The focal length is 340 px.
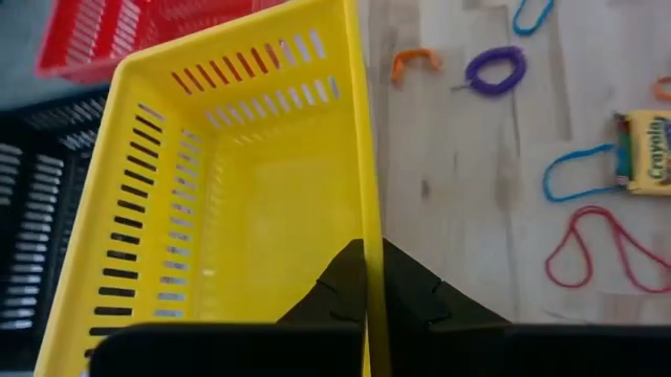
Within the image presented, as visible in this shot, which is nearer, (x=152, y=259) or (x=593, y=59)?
(x=152, y=259)

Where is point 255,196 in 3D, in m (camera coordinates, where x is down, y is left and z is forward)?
(0.003, 0.049, 0.200)

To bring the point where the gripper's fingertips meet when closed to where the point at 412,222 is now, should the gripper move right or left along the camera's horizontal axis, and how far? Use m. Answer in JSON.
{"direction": "right", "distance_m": 0.059}

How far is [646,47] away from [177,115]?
39.4 cm

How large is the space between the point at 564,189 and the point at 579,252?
0.054 metres

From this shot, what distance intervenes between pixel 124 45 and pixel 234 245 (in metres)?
0.187

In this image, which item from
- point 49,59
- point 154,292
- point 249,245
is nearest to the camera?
point 154,292

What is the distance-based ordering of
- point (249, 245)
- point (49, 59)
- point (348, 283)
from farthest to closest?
point (49, 59), point (249, 245), point (348, 283)

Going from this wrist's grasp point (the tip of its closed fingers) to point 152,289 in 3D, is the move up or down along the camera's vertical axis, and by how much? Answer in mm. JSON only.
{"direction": "down", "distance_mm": 29}

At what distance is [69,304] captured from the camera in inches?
5.29

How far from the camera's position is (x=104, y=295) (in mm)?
146

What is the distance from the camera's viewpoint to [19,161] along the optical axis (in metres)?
0.223

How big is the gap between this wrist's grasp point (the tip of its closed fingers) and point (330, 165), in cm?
9.0

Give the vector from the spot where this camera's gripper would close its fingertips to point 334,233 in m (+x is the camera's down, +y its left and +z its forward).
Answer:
(0.002, 0.012, 0.067)

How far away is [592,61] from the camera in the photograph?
311 millimetres

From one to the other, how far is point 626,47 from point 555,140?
0.362ft

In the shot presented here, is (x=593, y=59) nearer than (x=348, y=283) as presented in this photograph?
No

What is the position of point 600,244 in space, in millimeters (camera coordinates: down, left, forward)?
(43, -211, 271)

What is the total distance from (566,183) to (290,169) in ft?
0.794

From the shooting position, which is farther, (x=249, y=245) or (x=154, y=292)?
(x=249, y=245)

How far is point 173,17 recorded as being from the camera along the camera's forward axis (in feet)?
0.921

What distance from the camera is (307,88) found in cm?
19.1

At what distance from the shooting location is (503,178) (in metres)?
0.305

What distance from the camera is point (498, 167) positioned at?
12.15 inches

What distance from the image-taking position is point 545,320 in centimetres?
26.8

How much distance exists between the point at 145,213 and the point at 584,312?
1.033 ft

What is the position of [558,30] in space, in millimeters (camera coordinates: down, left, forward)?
(-157, -214, 327)
